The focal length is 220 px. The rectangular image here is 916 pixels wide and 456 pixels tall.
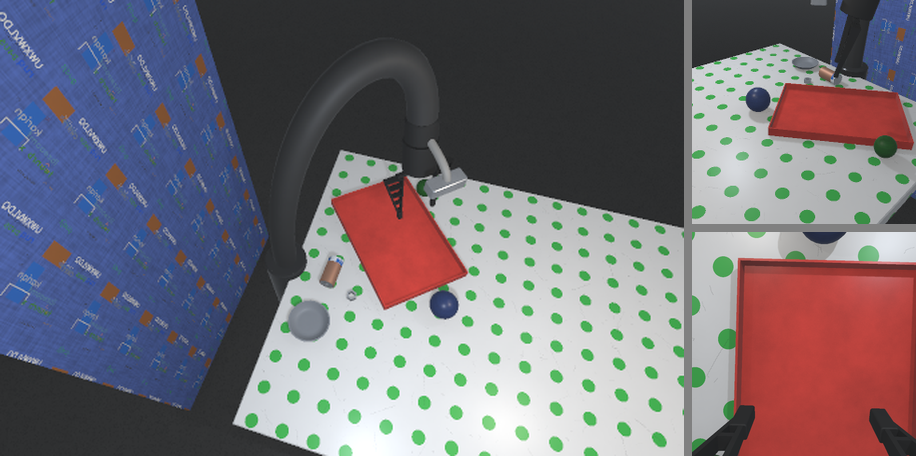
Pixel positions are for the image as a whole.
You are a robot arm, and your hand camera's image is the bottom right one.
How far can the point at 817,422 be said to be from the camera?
0.808 feet

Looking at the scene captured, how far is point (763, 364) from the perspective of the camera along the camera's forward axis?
246mm

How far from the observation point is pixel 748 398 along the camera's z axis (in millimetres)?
247

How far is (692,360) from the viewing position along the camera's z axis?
0.821 feet

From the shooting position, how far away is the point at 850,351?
0.803 feet

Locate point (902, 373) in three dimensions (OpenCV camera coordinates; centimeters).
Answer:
(11.0, 3.2, 24.5)

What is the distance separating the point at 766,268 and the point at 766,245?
0.03m

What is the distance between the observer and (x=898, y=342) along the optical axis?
24.4 centimetres

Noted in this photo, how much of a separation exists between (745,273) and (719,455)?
0.687ft

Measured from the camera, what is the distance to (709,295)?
0.817 feet

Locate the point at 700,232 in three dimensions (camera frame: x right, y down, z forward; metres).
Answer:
(-0.117, -0.127, 0.248)

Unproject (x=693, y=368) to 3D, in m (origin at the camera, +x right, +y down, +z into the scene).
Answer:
(-0.127, 0.029, 0.250)

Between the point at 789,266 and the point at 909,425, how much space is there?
0.22 metres

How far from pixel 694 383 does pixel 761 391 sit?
7.8 cm

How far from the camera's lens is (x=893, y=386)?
0.24 m

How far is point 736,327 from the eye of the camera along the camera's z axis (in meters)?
0.23

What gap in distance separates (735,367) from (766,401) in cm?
5.2
